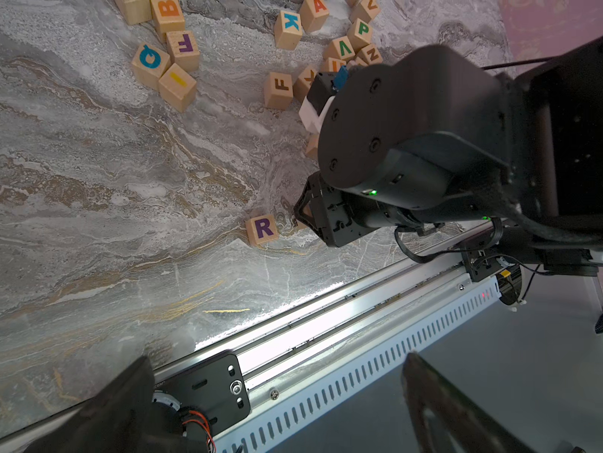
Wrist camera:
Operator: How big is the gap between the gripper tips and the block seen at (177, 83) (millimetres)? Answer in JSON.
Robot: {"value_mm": 290}
